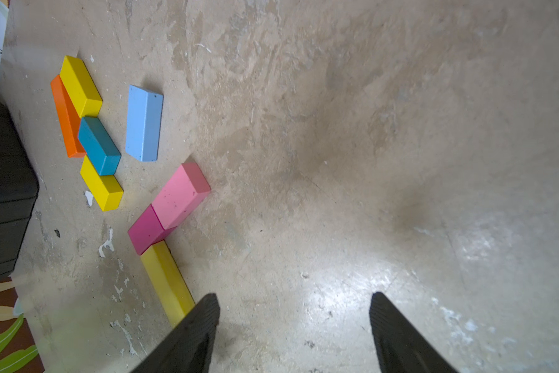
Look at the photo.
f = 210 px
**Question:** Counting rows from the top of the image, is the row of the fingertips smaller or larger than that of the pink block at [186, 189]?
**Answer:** larger

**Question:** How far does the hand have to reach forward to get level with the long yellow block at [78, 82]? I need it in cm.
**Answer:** 19.0 cm

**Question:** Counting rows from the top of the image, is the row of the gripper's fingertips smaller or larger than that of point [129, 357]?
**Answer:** smaller

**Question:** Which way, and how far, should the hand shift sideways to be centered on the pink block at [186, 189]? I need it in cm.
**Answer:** left: 8.9 cm

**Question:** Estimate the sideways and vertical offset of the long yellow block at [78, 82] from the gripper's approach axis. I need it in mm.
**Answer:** left: 237 mm, up: 79 mm

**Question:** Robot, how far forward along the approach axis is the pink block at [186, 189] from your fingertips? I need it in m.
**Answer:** 0.092 m

